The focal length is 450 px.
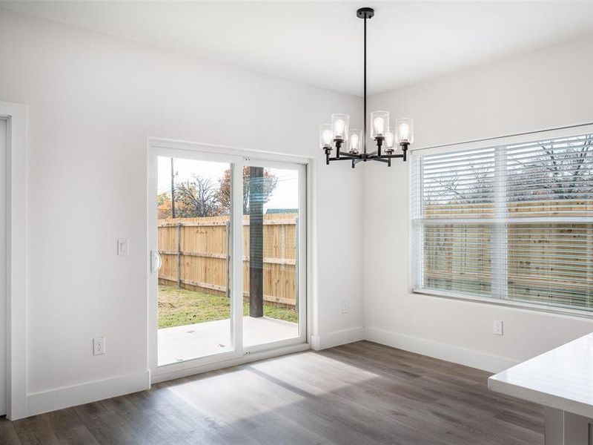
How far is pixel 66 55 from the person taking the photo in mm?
3278

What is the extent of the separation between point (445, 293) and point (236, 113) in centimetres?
267

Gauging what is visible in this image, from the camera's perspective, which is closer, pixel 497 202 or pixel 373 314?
pixel 497 202

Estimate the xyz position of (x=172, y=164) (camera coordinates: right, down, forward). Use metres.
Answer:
(-1.06, -0.50, 3.90)

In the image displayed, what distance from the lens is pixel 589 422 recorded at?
125cm

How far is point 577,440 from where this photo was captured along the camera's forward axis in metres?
1.27

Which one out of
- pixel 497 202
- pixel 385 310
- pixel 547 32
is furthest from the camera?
pixel 385 310

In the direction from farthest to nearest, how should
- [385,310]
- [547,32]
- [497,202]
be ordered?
[385,310] → [497,202] → [547,32]

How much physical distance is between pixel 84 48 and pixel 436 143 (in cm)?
317

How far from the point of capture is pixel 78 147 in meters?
3.31

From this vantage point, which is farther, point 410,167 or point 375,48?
point 410,167

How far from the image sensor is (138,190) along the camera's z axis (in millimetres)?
3570

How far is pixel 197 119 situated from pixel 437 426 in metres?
2.98

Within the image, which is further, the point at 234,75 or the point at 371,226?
the point at 371,226

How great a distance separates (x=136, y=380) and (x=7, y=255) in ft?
4.27

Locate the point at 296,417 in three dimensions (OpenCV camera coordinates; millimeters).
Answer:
(3, 1302, 3014)

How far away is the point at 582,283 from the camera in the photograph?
3.53 meters

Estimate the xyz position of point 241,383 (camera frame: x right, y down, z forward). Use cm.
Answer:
(-45, 130, 366)

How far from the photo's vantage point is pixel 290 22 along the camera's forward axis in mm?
3236

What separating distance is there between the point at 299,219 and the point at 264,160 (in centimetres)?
73

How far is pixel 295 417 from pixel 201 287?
150cm

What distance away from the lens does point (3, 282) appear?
3.09m

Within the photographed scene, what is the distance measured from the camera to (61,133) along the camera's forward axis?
324cm
